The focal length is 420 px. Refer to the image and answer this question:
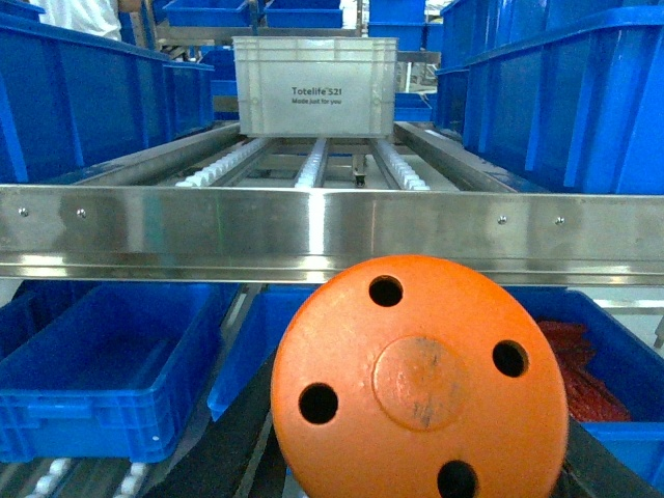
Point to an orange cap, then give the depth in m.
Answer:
(420, 379), 0.064 m

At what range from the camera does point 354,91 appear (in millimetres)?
981

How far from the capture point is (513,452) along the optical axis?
6.3cm

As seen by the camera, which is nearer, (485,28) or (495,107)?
(495,107)

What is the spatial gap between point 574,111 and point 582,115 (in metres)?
0.026

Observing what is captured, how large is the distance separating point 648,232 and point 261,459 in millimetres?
460

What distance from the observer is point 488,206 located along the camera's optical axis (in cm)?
39.3

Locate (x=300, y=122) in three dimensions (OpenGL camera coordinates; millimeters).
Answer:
(-93, 329, -1011)

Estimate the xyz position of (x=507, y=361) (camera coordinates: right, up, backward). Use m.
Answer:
(0.028, -0.017, -0.069)

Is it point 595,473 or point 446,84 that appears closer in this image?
point 595,473

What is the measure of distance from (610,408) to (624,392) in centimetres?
9.8

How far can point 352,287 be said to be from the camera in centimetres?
6.9

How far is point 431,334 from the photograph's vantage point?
66 millimetres

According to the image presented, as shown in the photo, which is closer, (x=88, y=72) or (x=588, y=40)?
(x=588, y=40)

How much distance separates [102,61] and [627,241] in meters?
0.686

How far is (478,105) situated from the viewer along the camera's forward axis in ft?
2.366

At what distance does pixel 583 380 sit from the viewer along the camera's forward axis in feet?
2.919

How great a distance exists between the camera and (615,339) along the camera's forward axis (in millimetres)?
918
